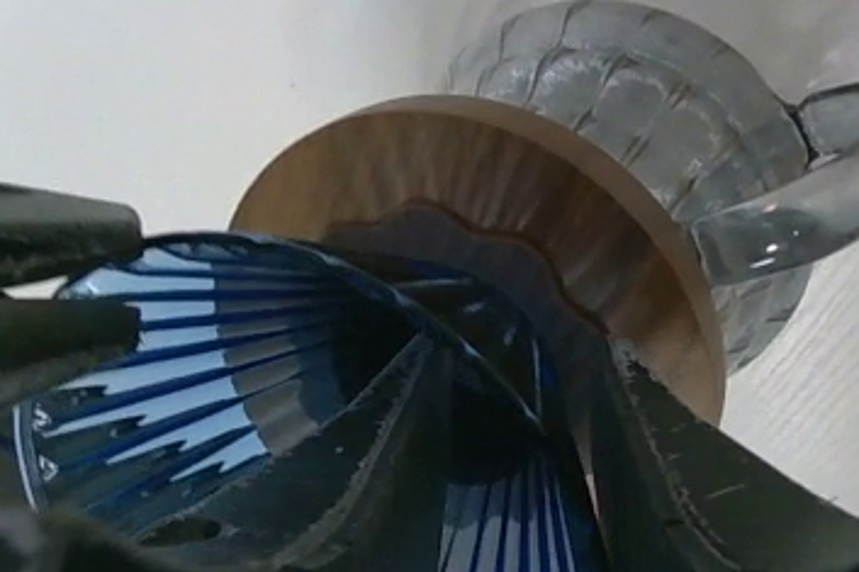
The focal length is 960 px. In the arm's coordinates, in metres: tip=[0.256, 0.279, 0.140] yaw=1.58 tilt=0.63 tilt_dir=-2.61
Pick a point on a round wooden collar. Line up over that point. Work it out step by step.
Round wooden collar: at (468, 169)
Spot straight below the gripper: (519, 355)
Error right in the image: about -0.012 m
Error up in the image: about 0.026 m
Image right, in the arm's axes = (cos(yaw), sin(yaw)) = (cos(1.58), sin(1.58)) = (-0.009, 1.000)
Image up, in the arm's axes = (-sin(yaw), cos(yaw)) = (-1.000, -0.009)
Move = error right * image right + error up * image up = -0.012 * (-0.009, 1.000) + 0.026 * (-1.000, -0.009) = (-0.026, -0.012) m
Target = tip + move = (0.256, 0.279) + (-0.026, -0.012) = (0.230, 0.267) m
Distance to move = sqrt((-0.026)^2 + (-0.012)^2) = 0.029 m
Already lined up (within 0.02 m)? 0.029 >= 0.02, so no
